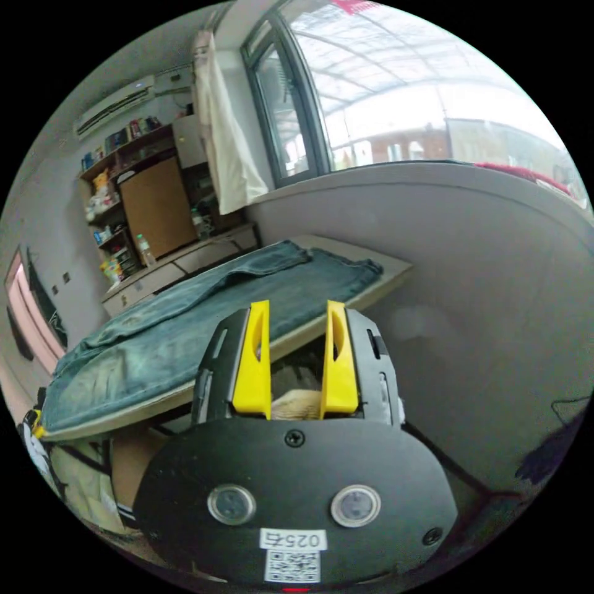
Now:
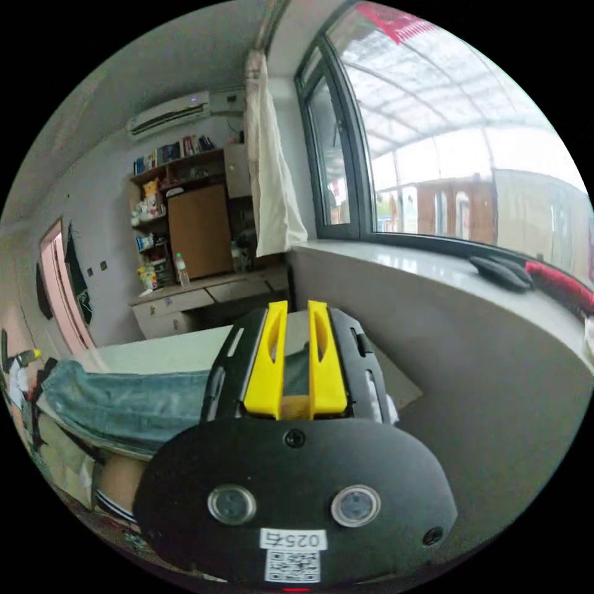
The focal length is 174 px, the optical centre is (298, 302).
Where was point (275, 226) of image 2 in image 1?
[234, 183]
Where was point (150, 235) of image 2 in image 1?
[106, 228]
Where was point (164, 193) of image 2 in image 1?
[115, 181]
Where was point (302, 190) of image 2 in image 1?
[255, 149]
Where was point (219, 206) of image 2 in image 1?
[173, 179]
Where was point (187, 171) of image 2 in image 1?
[137, 153]
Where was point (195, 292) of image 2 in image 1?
[163, 268]
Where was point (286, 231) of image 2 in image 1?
[246, 185]
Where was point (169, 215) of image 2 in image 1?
[124, 199]
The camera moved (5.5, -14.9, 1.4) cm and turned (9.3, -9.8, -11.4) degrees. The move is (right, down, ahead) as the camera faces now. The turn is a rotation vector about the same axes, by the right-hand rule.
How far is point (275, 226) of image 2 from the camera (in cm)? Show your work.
Match in image 1: (234, 183)
Lens distortion: too large to triangulate
Estimated depth ≈ 102.4 cm
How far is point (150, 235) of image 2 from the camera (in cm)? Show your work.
Match in image 1: (106, 228)
Lens distortion: too large to triangulate
Estimated depth ≈ 121.8 cm
